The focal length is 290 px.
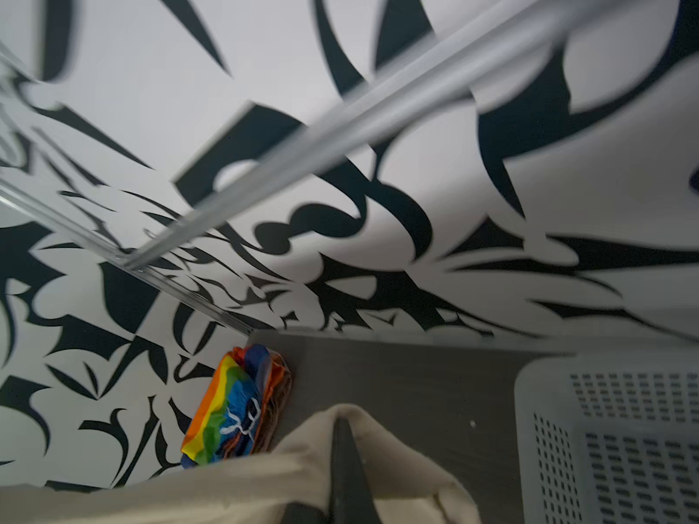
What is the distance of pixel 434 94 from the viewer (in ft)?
0.706

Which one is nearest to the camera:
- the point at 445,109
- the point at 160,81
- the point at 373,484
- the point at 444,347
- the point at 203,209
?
the point at 373,484

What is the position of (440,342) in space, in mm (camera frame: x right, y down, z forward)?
(167, 139, 550)

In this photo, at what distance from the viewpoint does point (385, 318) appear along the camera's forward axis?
577 millimetres

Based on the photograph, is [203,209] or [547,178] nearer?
[547,178]

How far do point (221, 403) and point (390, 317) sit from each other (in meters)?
0.484

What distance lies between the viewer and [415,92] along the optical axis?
0.217 m

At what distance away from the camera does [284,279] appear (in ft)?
1.943

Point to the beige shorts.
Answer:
(247, 481)

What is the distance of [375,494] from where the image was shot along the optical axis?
98mm

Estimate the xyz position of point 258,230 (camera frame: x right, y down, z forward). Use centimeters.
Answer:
(-14.6, -4.7, 46.5)

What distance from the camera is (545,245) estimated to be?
30.6 cm

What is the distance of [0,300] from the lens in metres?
0.586

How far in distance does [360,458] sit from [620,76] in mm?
237

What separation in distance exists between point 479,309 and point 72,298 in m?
0.887

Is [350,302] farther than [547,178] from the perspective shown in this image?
Yes

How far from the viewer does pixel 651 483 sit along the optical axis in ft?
1.042

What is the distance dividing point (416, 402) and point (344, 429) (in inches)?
19.00

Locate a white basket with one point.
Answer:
[610,363]
